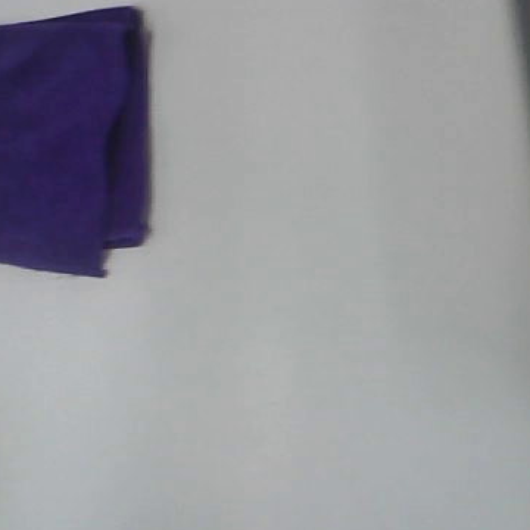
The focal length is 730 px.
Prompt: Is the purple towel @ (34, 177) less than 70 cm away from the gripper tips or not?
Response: Yep.

